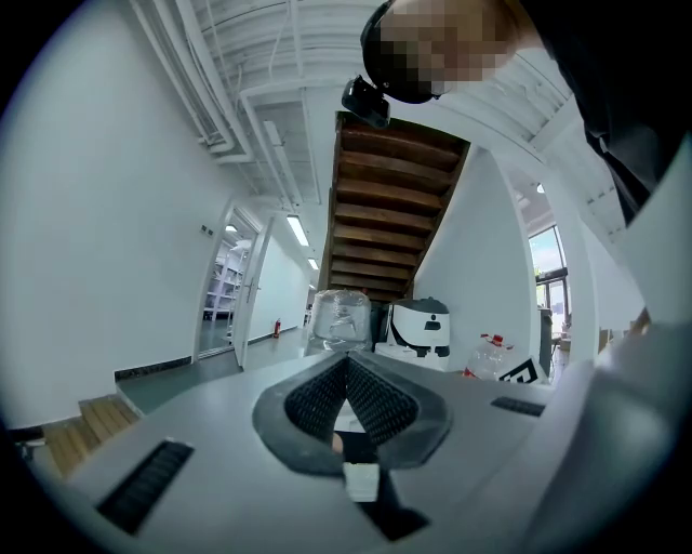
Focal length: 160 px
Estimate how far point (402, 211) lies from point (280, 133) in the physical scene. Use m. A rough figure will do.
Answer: 1.51 m.
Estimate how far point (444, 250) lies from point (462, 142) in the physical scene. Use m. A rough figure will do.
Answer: 1.16 m.
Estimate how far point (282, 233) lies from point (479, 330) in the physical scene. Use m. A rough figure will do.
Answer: 3.45 m.
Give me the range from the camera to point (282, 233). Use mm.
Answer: 3203 mm.
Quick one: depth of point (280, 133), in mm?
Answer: 1207 mm.
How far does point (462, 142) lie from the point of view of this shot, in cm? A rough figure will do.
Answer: 111 cm.
